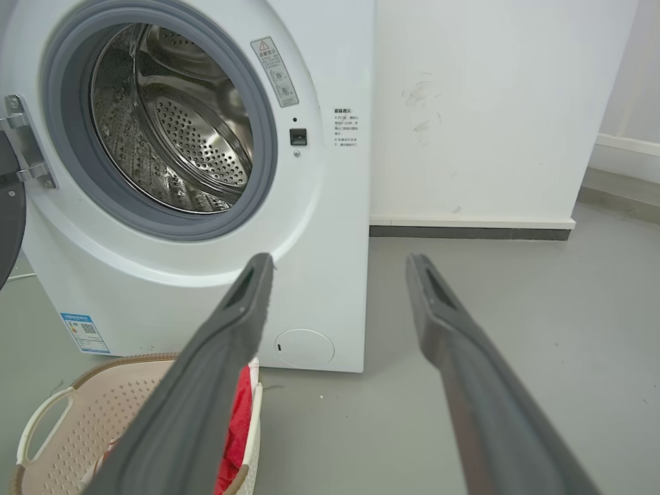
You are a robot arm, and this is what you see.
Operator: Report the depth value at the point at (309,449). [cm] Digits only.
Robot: 58.9
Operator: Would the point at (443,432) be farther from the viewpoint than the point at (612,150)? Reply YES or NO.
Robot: NO
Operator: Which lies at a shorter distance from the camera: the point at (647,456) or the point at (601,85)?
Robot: point at (647,456)
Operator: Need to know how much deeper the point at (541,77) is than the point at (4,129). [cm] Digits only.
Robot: 42.7
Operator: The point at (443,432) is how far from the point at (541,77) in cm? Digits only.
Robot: 92.1
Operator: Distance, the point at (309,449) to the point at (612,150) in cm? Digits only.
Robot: 169.3
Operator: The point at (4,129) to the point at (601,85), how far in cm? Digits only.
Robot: 130.7
